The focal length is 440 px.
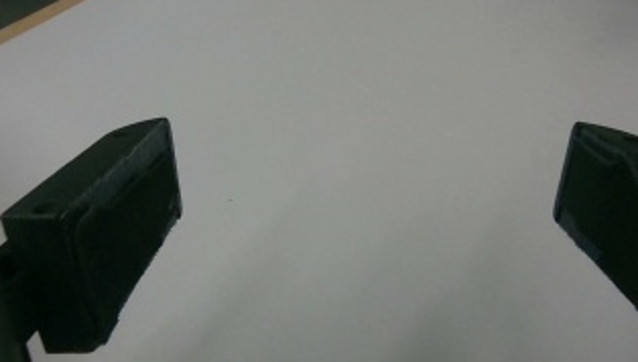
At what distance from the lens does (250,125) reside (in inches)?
8.86

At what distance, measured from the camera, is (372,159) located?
0.193 meters

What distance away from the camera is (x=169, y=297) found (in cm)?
16.6

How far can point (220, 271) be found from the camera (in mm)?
170

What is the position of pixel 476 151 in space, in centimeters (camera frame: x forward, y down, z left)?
(18.4, -1.3, -6.7)

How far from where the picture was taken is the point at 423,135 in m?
0.197

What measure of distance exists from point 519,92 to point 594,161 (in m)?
0.134

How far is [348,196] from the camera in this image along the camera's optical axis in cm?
18.2

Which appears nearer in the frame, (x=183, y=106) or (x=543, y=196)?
(x=543, y=196)

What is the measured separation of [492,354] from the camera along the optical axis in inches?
5.15

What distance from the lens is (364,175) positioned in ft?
0.615

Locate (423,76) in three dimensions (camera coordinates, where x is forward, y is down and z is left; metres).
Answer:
(0.225, -0.055, -0.055)

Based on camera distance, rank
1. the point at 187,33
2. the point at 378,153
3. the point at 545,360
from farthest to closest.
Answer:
1. the point at 187,33
2. the point at 378,153
3. the point at 545,360

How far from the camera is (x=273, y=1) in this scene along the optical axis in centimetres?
31.9

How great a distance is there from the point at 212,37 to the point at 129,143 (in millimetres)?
235

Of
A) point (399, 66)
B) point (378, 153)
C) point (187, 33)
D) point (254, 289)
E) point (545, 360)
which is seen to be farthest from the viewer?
point (187, 33)

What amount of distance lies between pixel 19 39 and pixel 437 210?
0.371m

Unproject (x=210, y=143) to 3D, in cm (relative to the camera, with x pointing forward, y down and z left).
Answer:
(22.2, -1.9, 5.4)

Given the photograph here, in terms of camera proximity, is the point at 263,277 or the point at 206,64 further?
the point at 206,64

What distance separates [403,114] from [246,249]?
96mm

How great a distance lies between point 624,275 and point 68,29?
15.93 inches

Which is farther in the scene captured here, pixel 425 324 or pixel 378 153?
pixel 378 153

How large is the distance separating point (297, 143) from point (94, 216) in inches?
5.63
